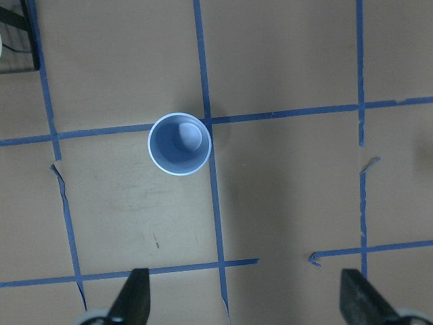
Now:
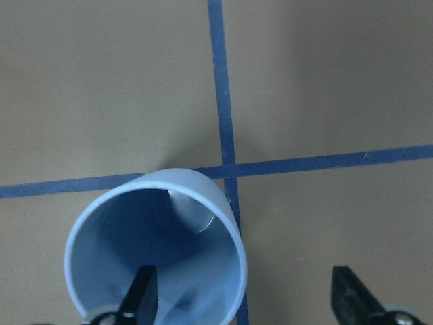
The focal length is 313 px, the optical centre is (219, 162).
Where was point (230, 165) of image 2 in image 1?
[208, 118]
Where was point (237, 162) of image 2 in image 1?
[211, 117]
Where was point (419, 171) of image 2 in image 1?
[299, 121]
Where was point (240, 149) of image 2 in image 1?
[213, 110]
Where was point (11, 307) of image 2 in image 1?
[98, 191]
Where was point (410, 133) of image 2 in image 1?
[293, 103]
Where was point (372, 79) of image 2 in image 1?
[275, 77]
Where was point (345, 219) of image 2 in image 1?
[264, 145]
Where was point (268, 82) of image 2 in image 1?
[226, 78]
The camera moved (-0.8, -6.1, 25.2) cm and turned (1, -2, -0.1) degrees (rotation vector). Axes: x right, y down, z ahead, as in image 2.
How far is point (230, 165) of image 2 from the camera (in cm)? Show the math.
In image 1: (208, 118)
Lens distortion: small
Without the rotation = (208, 118) rotated by (-1, 2, 0.1) degrees = (219, 124)
Parallax in y = 124 - 165 = -41 px
Pixels from centre = 124 - 162 = -38 px
Depth = (focal length * move down - pixels from centre * move ahead) / parallax = (313 * (-6.1) - (-38) * 25.2) / (-41) = (-1909.3 - (-957.6)) / (-41) = -951.7 / (-41) = 23.2 cm
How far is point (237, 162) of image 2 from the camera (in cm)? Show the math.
In image 1: (211, 117)
Lens distortion: small
Without the rotation = (211, 117) rotated by (-1, 2, 0.1) degrees = (222, 123)
Parallax in y = 123 - 162 = -39 px
Pixels from centre = 123 - 162 = -39 px
Depth = (focal length * move down - pixels from centre * move ahead) / parallax = (313 * (-6.1) - (-39) * 25.2) / (-39) = (-1909.3 - (-982.8)) / (-39) = -926.5 / (-39) = 23.8 cm
